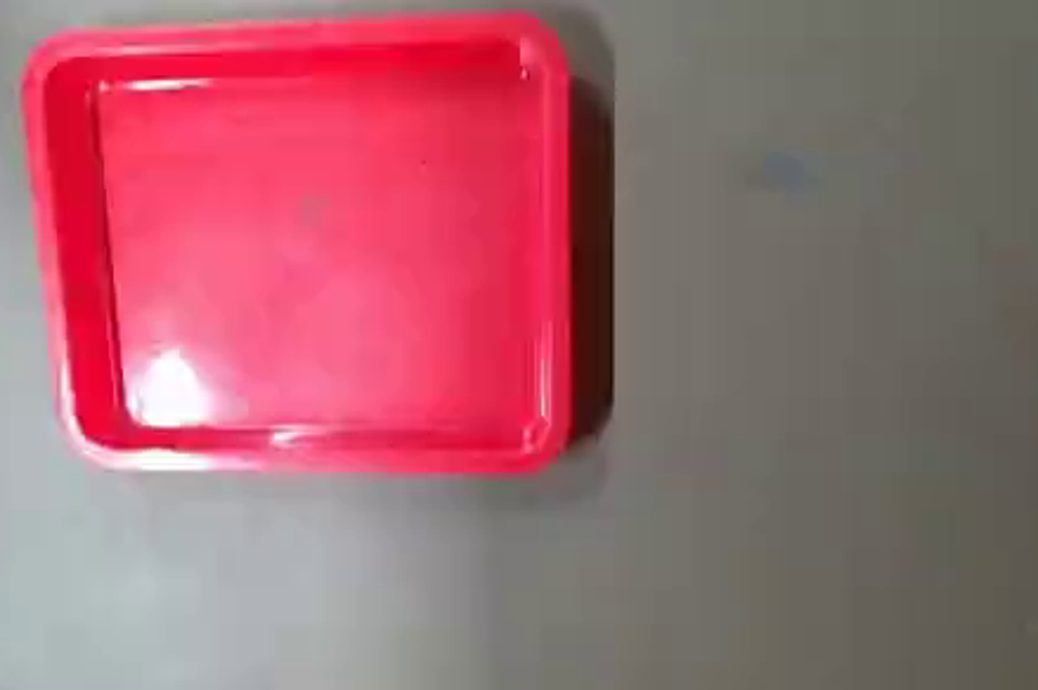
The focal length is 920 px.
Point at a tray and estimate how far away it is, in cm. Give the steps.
Pixel: (318, 261)
Endpoints: (39, 244), (613, 244)
Apparent size = 613 - 39 = 574 px
Physical size ~ 35.4 cm
Depth = focal length * physical size / apparent size = 920 * 35.4 / 574 = 56.7 cm
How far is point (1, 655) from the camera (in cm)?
65.0
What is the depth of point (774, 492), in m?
0.570
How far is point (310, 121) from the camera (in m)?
0.556
